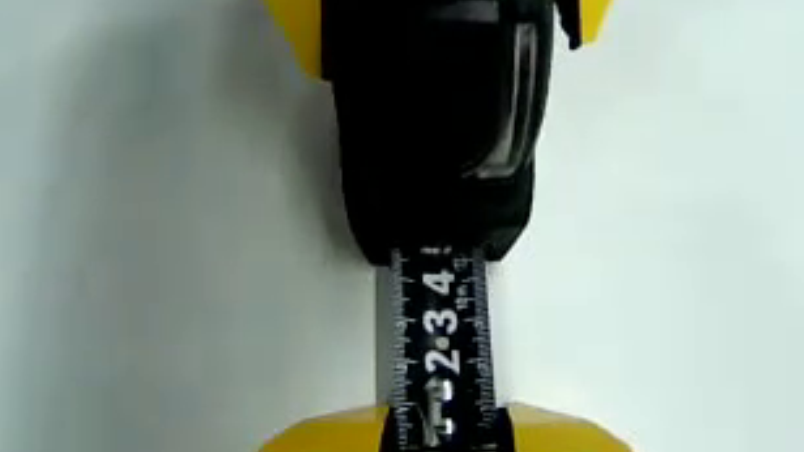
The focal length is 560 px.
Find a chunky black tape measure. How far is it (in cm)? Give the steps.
Location: (442, 320)
Endpoints: (395, 351), (489, 351)
Size in the image = 489 - 395 = 94 px
True size ≈ 2.2 cm
Depth = focal length · true size / size in the image = 560 · 2.2 / 94 = 13.1 cm
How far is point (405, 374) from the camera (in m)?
0.119
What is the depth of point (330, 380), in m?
0.129
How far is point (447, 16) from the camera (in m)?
0.100
